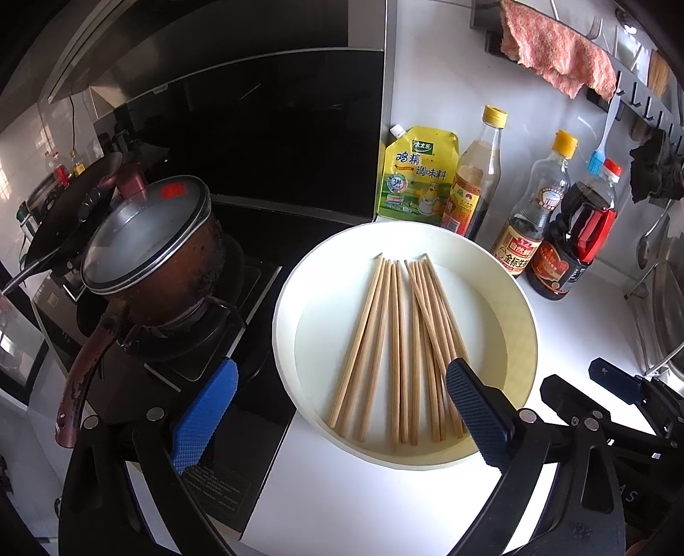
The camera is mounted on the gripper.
[request] closest to cam between the yellow seasoning pouch at 416,170 and the shallow round white tray at 282,332? Use a full sentence.
[reply] When the yellow seasoning pouch at 416,170 and the shallow round white tray at 282,332 are compared by distance to the camera, the closer is the shallow round white tray.
[request] Camera-to-surface at 288,290 range? Round it. Use a full sentence.
[reply] As far as I can tell, the surface at 288,290 is 27 cm from the camera.
[request] Compare the surface at 425,187 with the surface at 368,93: which one is closer to the camera? Use a full sentence.
[reply] In this photo, of the surface at 425,187 and the surface at 368,93, the one closer to the camera is the surface at 368,93.
[request] What's the depth of the surface at 468,454 in this frame? Round it. Use a full sentence.
[reply] In camera coordinates, the surface at 468,454 has a depth of 17 cm.
[request] Depth estimate for the surface at 361,94, please. Round it. Use a full sentence.
[reply] From where the picture was taken, the surface at 361,94 is about 28 cm away.
[request] What is the distance between the yellow seasoning pouch at 416,170 and the shallow round white tray at 282,332, measured point to point? Round it. Use a full sentence.
[reply] Between the yellow seasoning pouch at 416,170 and the shallow round white tray at 282,332, the distance is 34 cm.
